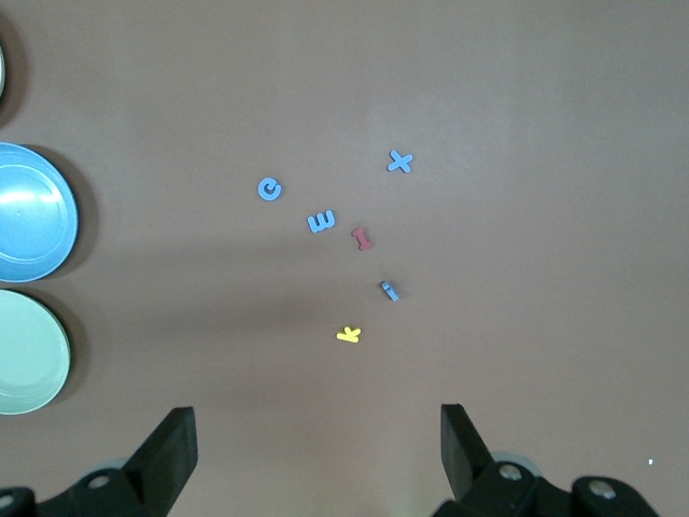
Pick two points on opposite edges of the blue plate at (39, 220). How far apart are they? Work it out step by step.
Actual span ≈ 17.7 cm
Edge pixels: (39, 155), (39, 278)
Span in pixels = 278 − 155 = 123 px
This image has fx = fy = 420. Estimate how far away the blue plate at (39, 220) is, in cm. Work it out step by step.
Distance = focal length × actual span ÷ span in pixels = 420 × 17.7 ÷ 123 = 60.4 cm
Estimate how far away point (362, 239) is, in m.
0.61
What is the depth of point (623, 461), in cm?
66.0
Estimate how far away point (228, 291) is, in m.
0.63
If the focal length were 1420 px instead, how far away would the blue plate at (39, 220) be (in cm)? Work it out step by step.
Distance = focal length × actual span ÷ span in pixels = 1420 × 17.7 ÷ 123 = 204.3 cm
